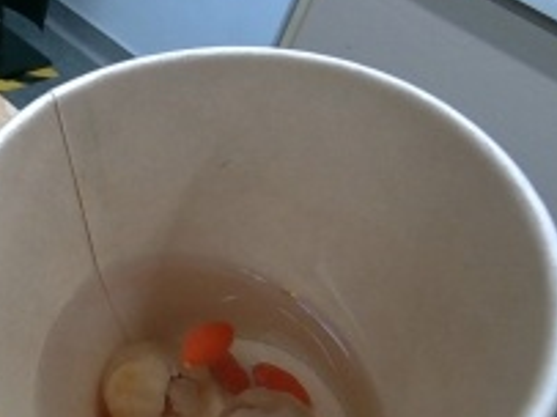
Prompt: I'm trying to figure out if the surface at [492, 368] or the surface at [212, 141] is closer to the camera. Which?
Response: The surface at [492, 368], I think.

Prompt: how far away is the surface at [12, 50] from the camera in this shot
Response: Somewhere near 63.0 inches.

Prompt: Find the distance between the surface at [380, 1] and the camera.
Response: About 53.6 inches.

